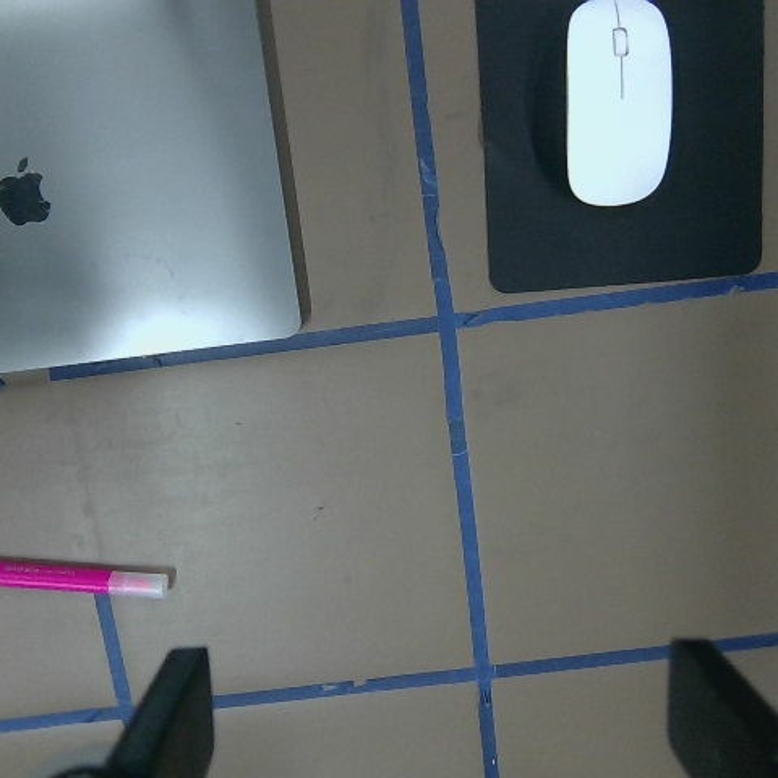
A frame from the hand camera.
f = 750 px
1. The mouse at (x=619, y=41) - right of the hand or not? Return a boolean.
true
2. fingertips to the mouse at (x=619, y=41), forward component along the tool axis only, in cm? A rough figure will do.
28 cm
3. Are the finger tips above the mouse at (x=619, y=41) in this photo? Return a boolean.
false
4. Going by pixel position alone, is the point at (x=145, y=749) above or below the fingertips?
below
